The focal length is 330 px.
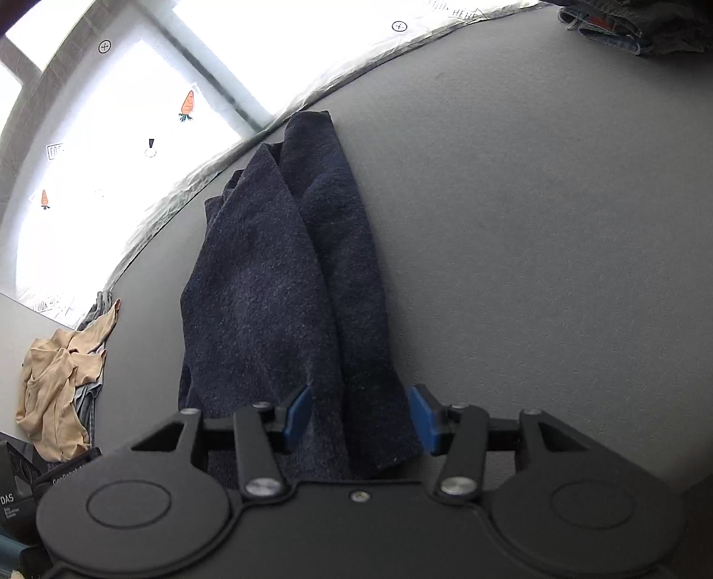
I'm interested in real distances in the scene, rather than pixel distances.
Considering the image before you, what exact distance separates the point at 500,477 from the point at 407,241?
0.655 ft

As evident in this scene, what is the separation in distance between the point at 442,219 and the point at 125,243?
0.834m

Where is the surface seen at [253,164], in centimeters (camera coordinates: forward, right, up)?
(36.7, -13.5, 17.8)

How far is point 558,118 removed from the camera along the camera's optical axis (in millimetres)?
258

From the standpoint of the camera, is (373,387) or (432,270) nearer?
(373,387)

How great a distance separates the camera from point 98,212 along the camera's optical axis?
613 millimetres

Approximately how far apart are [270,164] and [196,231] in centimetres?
27.2

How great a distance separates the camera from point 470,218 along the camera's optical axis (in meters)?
0.258

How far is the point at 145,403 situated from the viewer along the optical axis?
387mm

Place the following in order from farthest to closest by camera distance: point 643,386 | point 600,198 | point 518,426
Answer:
point 600,198
point 643,386
point 518,426

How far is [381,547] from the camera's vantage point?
0.137 ft

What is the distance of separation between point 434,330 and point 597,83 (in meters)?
0.369

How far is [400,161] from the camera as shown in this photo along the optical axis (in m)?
0.338

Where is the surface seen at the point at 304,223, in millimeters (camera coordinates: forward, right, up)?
(302, -55, 80)

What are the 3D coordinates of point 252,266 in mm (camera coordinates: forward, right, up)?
(284, -99, 38)

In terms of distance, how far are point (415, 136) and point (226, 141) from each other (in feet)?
1.507

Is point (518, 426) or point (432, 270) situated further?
point (432, 270)

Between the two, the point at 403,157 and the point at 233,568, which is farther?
the point at 403,157

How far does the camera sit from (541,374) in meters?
0.179

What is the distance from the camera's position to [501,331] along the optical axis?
205 mm

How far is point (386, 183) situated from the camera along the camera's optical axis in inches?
13.03

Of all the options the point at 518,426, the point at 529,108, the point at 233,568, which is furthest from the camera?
the point at 529,108

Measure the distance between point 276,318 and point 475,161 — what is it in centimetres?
23.3
